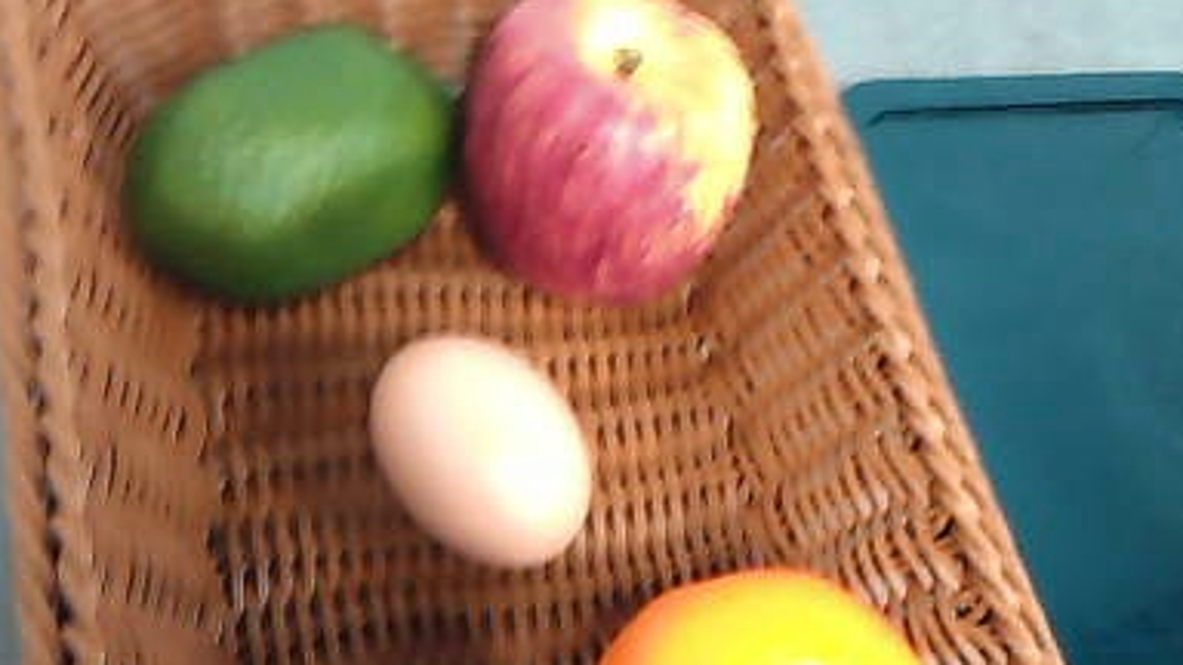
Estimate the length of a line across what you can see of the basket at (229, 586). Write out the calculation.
Physical size: about 19.8 cm
Opposite edges: (13, 538), (951, 395)
Apparent size = sqrt((951 - 13)^2 + (538 - 395)^2) = 949 px
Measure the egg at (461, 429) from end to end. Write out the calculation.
Physical size: about 5.7 cm
Opposite edges: (392, 360), (571, 538)
Apparent size = sqrt((571 - 392)^2 + (538 - 360)^2) = 252 px
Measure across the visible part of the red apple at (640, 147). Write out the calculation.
Physical size: about 6.8 cm
Opposite edges: (466, 119), (745, 165)
Apparent size = sqrt((745 - 466)^2 + (165 - 119)^2) = 283 px
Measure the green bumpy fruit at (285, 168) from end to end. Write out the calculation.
Physical size: about 7.8 cm
Opposite edges: (140, 241), (443, 90)
Apparent size = sqrt((443 - 140)^2 + (241 - 90)^2) = 339 px
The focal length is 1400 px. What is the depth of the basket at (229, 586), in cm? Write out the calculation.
Depth = focal length * physical size / apparent size = 1400 * 19.8 / 949 = 29.2 cm
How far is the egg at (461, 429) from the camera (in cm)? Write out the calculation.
Depth = focal length * physical size / apparent size = 1400 * 5.7 / 252 = 31.7 cm
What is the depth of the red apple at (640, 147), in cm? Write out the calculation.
Depth = focal length * physical size / apparent size = 1400 * 6.8 / 283 = 33.6 cm
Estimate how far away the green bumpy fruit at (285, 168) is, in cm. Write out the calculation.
Depth = focal length * physical size / apparent size = 1400 * 7.8 / 339 = 32.2 cm
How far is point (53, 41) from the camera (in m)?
0.32
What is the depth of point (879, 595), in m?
0.33
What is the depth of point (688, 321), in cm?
38.5
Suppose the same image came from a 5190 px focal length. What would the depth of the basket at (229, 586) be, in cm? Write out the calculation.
Depth = focal length * physical size / apparent size = 5190 * 19.8 / 949 = 108.3 cm
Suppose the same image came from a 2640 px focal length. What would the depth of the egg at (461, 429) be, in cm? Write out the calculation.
Depth = focal length * physical size / apparent size = 2640 * 5.7 / 252 = 59.7 cm
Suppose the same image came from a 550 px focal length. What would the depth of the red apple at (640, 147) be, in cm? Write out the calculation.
Depth = focal length * physical size / apparent size = 550 * 6.8 / 283 = 13.2 cm
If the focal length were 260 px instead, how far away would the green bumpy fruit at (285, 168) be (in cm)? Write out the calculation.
Depth = focal length * physical size / apparent size = 260 * 7.8 / 339 = 6.0 cm
